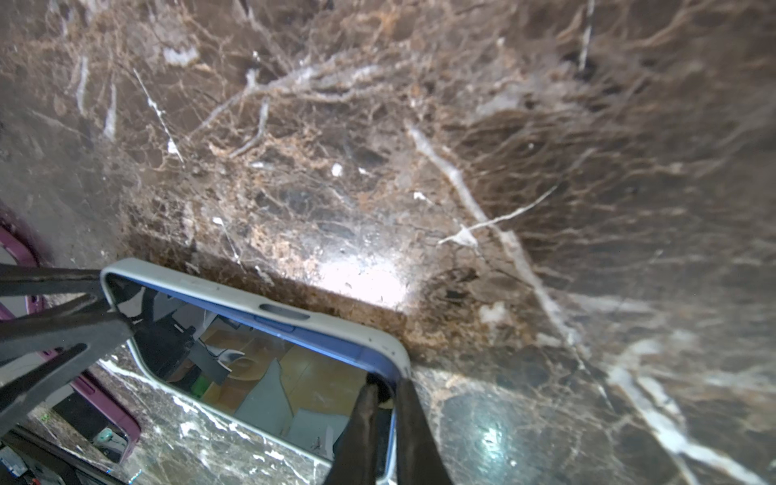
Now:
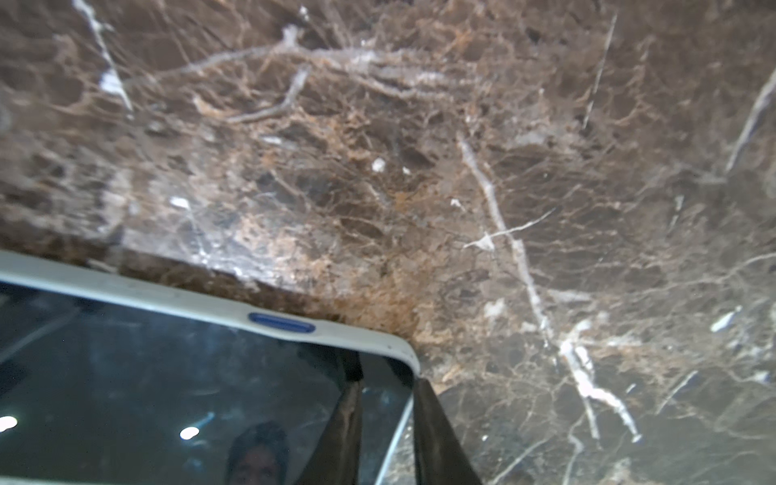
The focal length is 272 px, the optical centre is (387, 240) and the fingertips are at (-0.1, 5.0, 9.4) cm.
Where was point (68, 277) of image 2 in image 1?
[163, 276]
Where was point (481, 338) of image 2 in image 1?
[482, 346]
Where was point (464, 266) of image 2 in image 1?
[444, 264]
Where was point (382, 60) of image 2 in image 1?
[320, 72]
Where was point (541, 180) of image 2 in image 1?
[526, 152]
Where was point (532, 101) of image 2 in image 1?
[490, 58]
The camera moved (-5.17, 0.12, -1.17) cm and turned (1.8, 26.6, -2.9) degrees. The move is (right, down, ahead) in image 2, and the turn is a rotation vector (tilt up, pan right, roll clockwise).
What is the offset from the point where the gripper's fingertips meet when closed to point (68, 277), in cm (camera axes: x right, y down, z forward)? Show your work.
Same point in image 1: (163, 276)
Lens distortion: small
Corrected for the turn = (163, 276) rotated by (-1.8, -26.6, 2.9) degrees = (-235, 295)
Parallax in x = -235 - 68 = -303 px
Pixels from centre = -235 - 387 = -622 px
Depth = (focal length · move right - pixels from centre · move ahead) / parallax = (272 · (-5.17) - (-622) · (-1.17)) / (-303) = (-1406.24 - 727.74) / (-303) = -2133.98 / (-303) = 7.0 cm
Right of the camera = (x - centre x) · depth / focal length = (68 - 387) · 7.0 / 272 = -8.2 cm
Down from the camera = (y - centre y) · depth / focal length = (277 - 240) · 7.0 / 272 = 1.0 cm
Offset = (right, down, depth) - fingertips = (-8.2, 1.0, 7.0) - (-0.1, 5.0, 9.4) = (-8.1, -4.0, -2.4) cm
Is that point where the fingertips would close? no
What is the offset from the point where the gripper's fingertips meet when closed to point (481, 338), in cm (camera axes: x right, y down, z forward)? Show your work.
Same point in image 1: (482, 346)
Lens distortion: small
Corrected for the turn = (482, 346) rotated by (-1.8, -26.6, 2.9) degrees = (347, 352)
Parallax in x = 347 - 481 = -134 px
Pixels from centre = 347 - 387 = -40 px
Depth = (focal length · move right - pixels from centre · move ahead) / parallax = (272 · (-5.17) - (-40) · (-1.17)) / (-134) = (-1406.24 - 46.8) / (-134) = -1453.04 / (-134) = 10.8 cm
Right of the camera ≈ 3.7 cm
Down from the camera ≈ 3.7 cm
Offset = (right, down, depth) - fingertips = (3.7, 3.7, 10.8) - (-0.1, 5.0, 9.4) = (3.8, -1.3, 1.4) cm
Is that point where the fingertips would close? no
